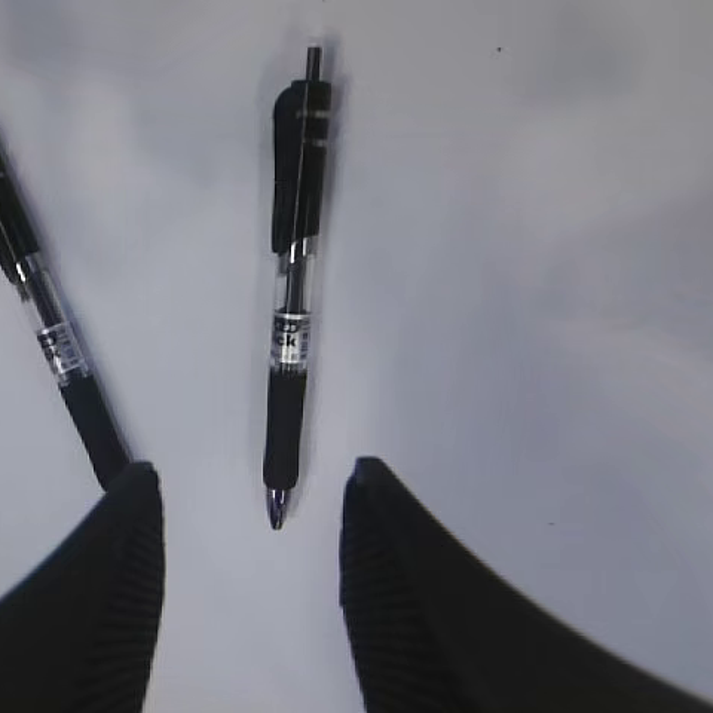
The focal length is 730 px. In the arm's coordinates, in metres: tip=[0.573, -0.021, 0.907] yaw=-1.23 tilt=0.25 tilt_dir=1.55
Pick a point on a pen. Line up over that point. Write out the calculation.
Pen: at (302, 107)
Going straight down, the gripper lands at: (322, 293)
Error right in the picture ≈ -0.007 m
Error up in the picture ≈ 0.055 m
Picture right, in the arm's axes = (cos(yaw), sin(yaw)) = (cos(-1.23), sin(-1.23)) = (0.334, -0.942)
Picture up, in the arm's axes = (-sin(yaw), cos(yaw)) = (0.942, 0.334)
Move = error right × picture right + error up × picture up = -0.007 × (0.334, -0.942) + 0.055 × (0.942, 0.334) = (0.049, 0.025) m
New position = tip + move = (0.573, -0.021) + (0.049, 0.025) = (0.622, 0.004) m
Length of the move = √(0.049² + 0.025²) = 0.055 m
Lined up already (within 0.02 m)? 0.055 ≥ 0.02, so no
